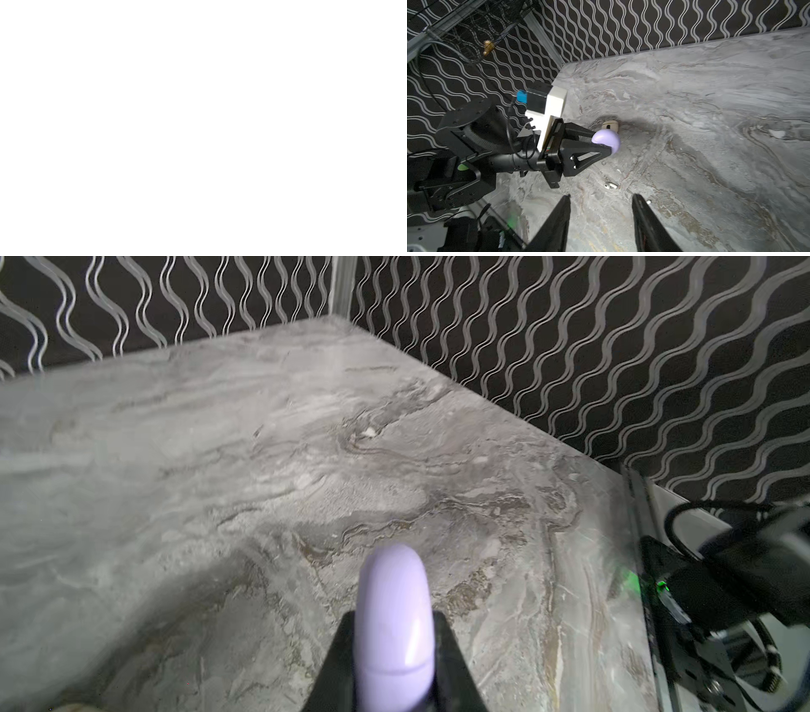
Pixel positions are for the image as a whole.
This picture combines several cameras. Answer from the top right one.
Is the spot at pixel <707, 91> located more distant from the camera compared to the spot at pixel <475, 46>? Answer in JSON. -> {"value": false}
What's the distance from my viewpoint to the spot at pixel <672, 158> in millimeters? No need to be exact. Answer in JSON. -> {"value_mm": 332}
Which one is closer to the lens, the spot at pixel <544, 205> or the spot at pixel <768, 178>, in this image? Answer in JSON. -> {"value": "spot at pixel <768, 178>"}
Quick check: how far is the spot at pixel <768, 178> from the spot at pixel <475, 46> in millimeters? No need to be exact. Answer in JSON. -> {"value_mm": 919}
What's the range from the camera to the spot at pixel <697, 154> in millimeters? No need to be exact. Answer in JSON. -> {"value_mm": 316}
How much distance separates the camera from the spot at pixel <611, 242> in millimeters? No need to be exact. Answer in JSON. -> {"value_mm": 296}
